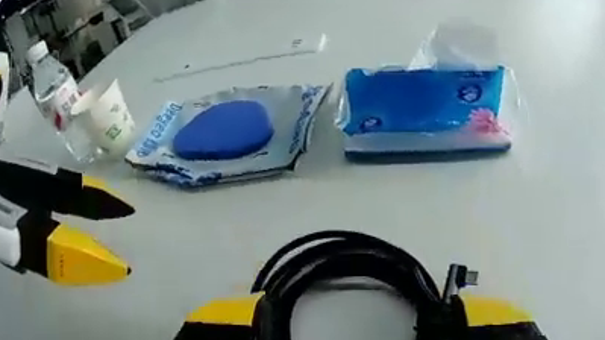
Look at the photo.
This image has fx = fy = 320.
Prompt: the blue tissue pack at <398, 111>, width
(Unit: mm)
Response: Approximately 67 mm.

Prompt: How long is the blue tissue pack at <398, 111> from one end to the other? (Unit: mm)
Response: Approximately 133 mm.

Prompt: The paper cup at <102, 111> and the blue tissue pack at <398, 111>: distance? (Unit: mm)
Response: Approximately 327 mm.

